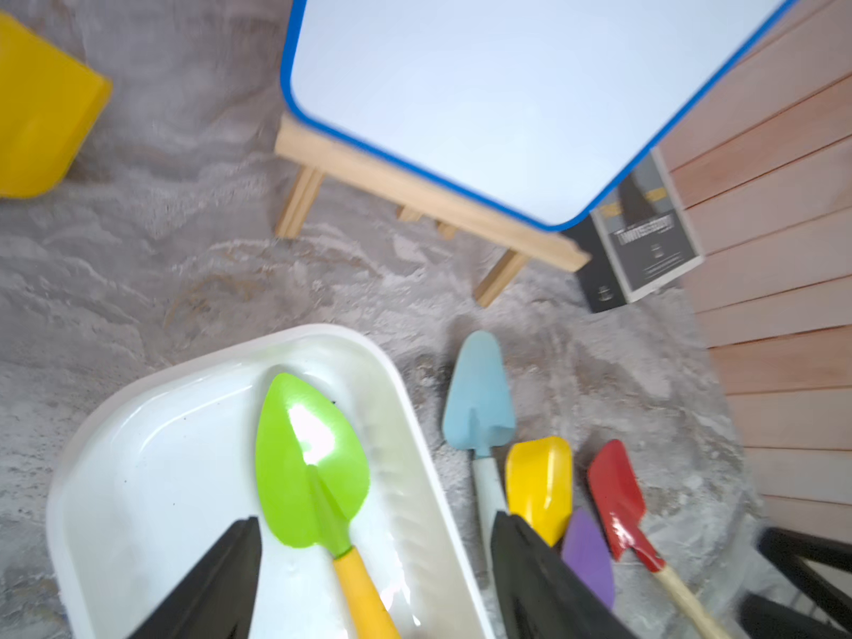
Q: The yellow handle near column 370, row 615 relative to the end effector axis, up/down, as seen from the wrist camera? Answer in a sentence.
A: The yellow handle near column 370, row 615 is 5.8 inches down.
Q: Ignoring left-right and up-down, how far ahead of the fingers along the tool axis is the yellow handle near column 370, row 615? Tell me briefly.
A: The yellow handle near column 370, row 615: 2.1 inches.
Q: In a straight line, how far is the red shovel from the fingertips? Answer in a sentence.
A: Distance is 13.9 inches.
